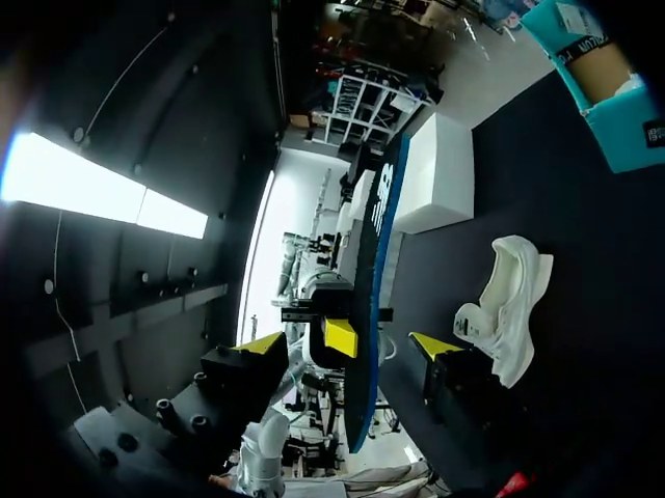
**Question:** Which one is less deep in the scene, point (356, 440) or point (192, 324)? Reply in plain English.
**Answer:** Point (356, 440), I think.

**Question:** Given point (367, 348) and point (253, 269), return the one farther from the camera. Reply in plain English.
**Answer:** I think point (253, 269).

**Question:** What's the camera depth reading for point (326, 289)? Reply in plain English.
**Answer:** Looks like 27 cm.

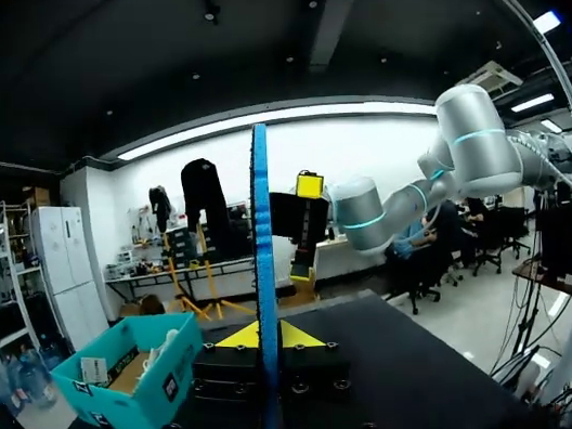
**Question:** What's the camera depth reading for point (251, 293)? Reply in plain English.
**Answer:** Looks like 320 cm.

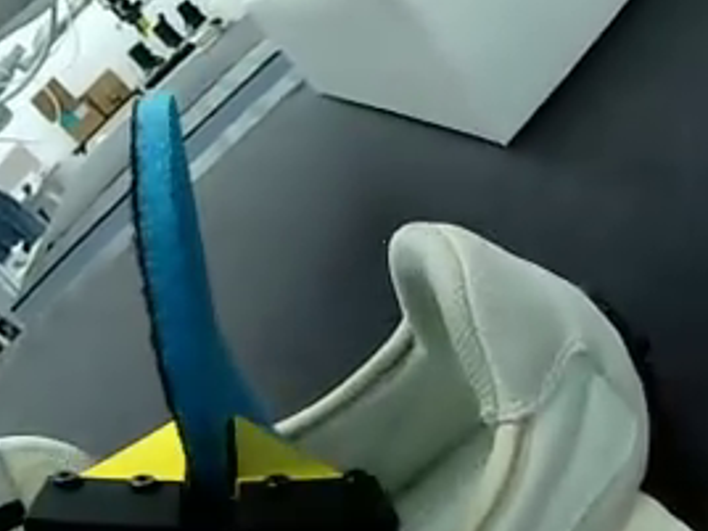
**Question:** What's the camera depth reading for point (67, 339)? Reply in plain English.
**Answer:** Looks like 64 cm.

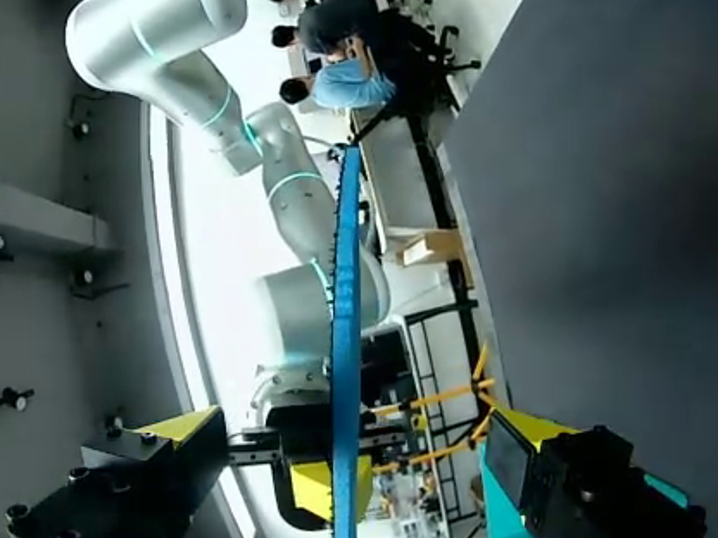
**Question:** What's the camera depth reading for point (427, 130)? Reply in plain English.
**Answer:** Looks like 322 cm.

